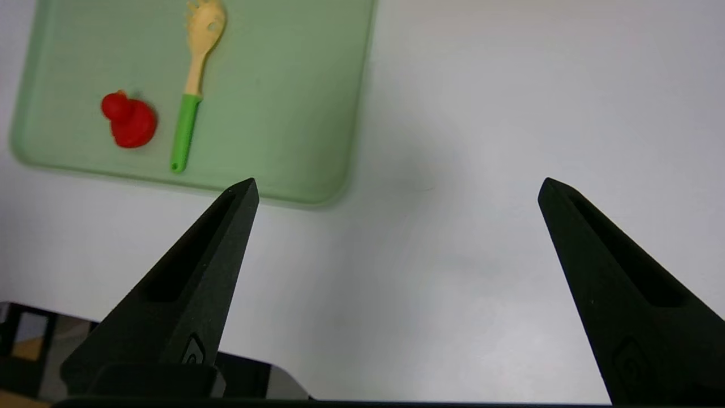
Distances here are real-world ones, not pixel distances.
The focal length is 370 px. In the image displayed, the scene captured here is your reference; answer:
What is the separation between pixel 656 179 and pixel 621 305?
10.56 inches

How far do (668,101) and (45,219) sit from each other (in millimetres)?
594

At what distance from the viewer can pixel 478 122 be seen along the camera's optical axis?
1.043 ft

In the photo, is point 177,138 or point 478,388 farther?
point 177,138

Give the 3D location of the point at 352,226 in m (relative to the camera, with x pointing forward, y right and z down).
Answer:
(0.324, -0.012, 0.015)

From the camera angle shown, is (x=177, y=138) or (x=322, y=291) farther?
(x=177, y=138)

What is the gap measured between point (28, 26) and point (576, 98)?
583mm

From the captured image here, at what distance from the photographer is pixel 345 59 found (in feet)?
1.125

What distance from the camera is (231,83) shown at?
1.181ft

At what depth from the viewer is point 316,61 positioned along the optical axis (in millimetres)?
348

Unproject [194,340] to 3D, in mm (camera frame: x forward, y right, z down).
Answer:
(81, -38, 29)

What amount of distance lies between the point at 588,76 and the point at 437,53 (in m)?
0.128

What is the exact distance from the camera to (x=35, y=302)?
14.73 inches

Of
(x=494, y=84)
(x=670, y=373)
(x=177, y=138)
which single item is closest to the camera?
(x=670, y=373)

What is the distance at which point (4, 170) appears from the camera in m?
0.399

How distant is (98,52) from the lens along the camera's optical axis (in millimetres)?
393

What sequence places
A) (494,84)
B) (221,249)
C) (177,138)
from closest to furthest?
1. (221,249)
2. (494,84)
3. (177,138)

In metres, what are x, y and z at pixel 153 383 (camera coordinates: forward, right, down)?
(0.061, -0.035, 0.029)

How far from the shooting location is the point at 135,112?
348mm

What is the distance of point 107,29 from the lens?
15.52 inches

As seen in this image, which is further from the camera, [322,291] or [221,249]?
[322,291]

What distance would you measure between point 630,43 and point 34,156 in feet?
1.932

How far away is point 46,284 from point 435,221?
0.395 m
